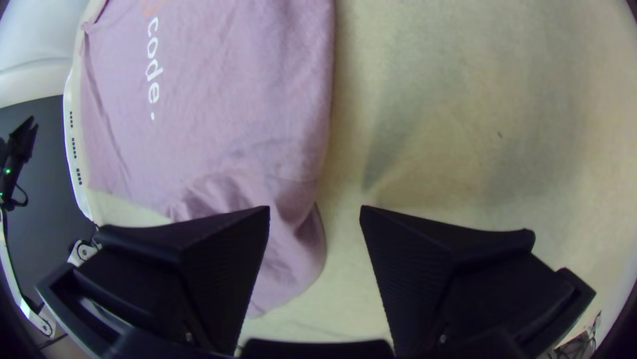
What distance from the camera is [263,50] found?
12.2cm

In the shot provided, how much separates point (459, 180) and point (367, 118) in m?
0.058

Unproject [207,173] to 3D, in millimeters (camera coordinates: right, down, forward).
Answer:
(-84, 16, 157)

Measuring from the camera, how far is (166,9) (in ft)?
0.474

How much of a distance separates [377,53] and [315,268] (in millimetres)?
137

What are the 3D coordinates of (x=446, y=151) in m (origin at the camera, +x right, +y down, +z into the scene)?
(0.064, -0.001, 0.101)

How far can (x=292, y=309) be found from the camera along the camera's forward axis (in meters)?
0.162

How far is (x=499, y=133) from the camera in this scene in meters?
0.089

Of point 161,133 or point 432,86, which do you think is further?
point 161,133

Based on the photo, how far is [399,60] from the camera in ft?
0.328

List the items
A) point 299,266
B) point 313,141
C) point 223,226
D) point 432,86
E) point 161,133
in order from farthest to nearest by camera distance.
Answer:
point 161,133
point 299,266
point 313,141
point 432,86
point 223,226

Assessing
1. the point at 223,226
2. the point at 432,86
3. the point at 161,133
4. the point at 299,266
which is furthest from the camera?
the point at 161,133

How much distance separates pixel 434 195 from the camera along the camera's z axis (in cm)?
10.8

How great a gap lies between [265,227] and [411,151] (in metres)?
0.078

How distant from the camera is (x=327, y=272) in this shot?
0.141 metres

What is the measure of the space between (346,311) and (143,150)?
0.810ft

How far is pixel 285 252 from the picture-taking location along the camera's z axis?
0.468 feet

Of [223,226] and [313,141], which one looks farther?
[313,141]

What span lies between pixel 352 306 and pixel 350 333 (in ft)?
0.137

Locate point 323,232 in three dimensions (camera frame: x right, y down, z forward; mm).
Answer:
(3, 49, 135)

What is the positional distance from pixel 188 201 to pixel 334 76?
0.147 metres

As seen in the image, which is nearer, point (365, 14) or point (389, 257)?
point (389, 257)

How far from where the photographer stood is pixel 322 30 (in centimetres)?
10.8
